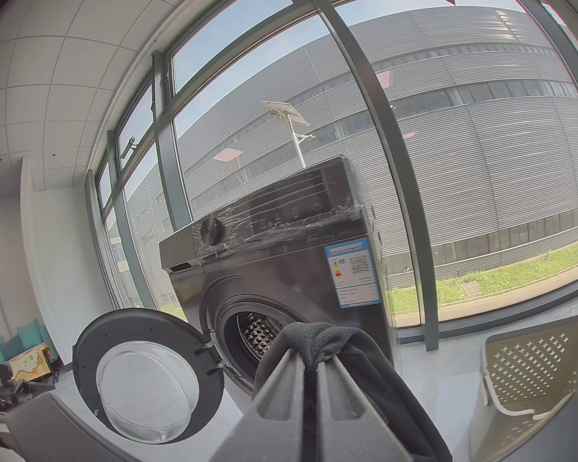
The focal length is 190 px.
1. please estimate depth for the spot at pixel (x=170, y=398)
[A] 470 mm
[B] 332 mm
B
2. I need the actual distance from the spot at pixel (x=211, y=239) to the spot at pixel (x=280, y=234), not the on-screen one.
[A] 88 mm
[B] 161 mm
B
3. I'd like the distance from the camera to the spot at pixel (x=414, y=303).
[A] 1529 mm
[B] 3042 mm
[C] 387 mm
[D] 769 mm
D
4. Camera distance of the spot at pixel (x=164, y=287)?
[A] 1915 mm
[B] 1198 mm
A
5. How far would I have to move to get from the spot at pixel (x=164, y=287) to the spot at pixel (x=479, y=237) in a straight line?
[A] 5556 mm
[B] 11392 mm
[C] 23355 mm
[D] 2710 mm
D
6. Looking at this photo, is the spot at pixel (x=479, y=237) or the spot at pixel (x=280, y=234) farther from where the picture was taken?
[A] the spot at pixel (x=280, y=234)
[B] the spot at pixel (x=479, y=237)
B
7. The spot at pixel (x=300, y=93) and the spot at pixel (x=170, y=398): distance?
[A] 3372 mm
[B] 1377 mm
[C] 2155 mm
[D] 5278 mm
B
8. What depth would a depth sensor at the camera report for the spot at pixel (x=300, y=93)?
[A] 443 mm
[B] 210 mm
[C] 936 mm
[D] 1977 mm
C
